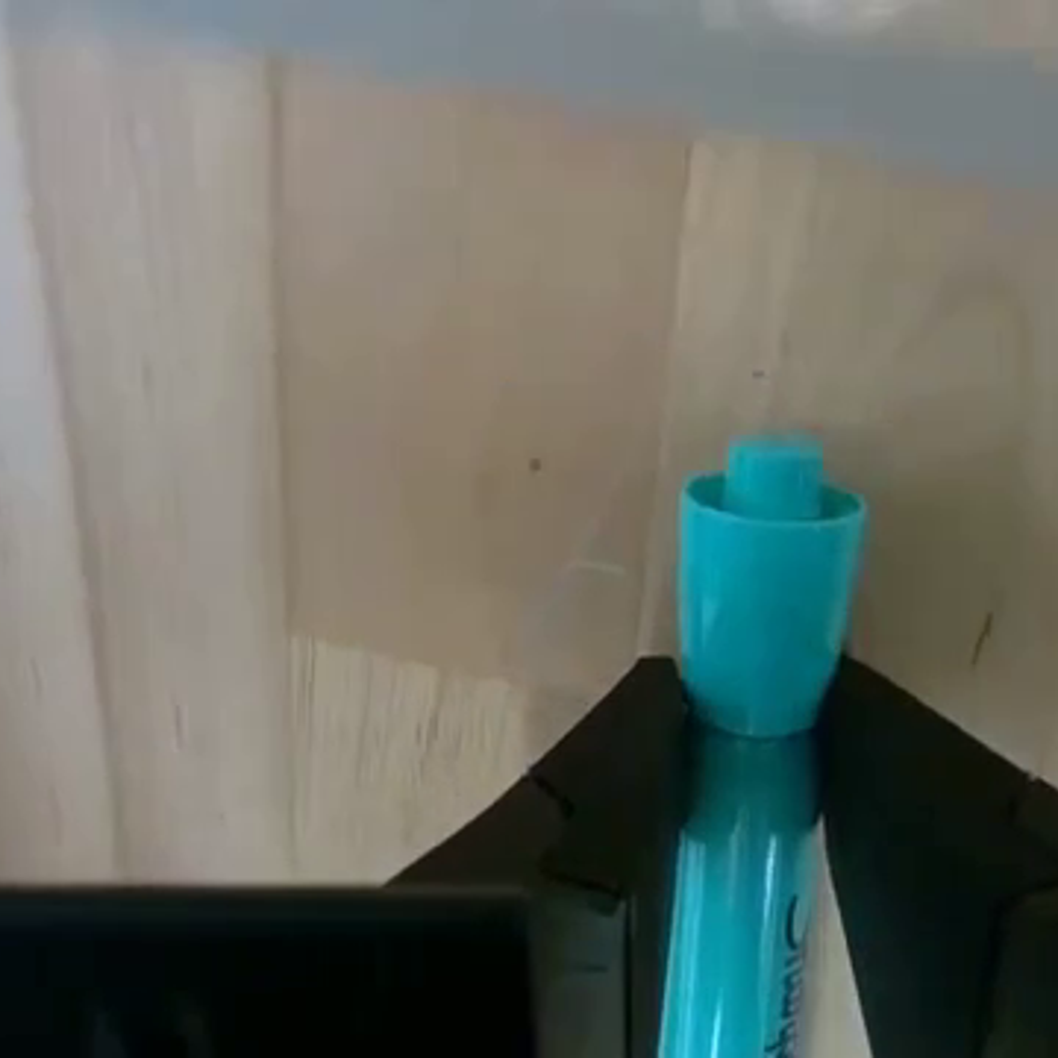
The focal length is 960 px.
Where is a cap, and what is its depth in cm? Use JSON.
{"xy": [768, 589], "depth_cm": 8.2}
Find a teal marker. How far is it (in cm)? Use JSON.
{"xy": [753, 768], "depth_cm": 8.7}
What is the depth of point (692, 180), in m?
0.091
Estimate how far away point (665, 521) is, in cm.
10.2
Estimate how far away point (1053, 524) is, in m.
0.093
